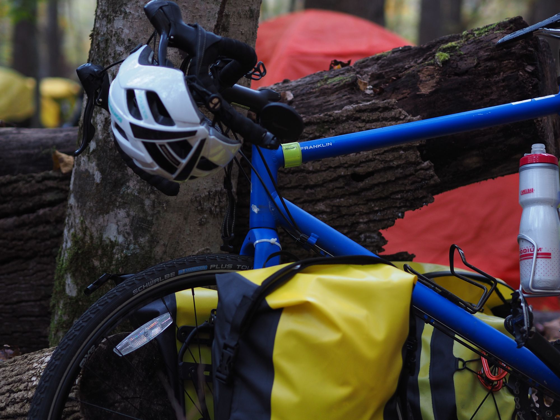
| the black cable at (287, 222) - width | 0.5cm. |
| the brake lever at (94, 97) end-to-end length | 16.4cm. |
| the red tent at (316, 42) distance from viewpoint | 323.7cm. |
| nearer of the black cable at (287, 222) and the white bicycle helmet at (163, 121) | The white bicycle helmet. |
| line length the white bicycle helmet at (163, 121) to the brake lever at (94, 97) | 24.6cm. |
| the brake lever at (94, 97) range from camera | 111.2cm. |
